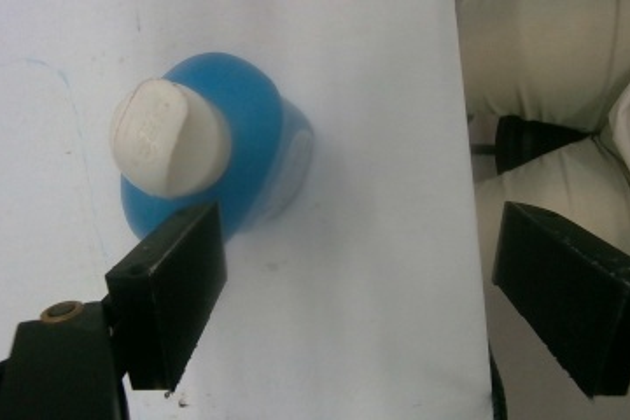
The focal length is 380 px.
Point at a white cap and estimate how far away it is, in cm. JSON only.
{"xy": [170, 144], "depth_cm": 9.7}
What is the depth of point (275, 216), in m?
0.299
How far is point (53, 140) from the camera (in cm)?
30.0
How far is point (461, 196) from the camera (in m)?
0.292
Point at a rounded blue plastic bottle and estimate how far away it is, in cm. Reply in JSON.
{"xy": [252, 188], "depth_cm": 13.6}
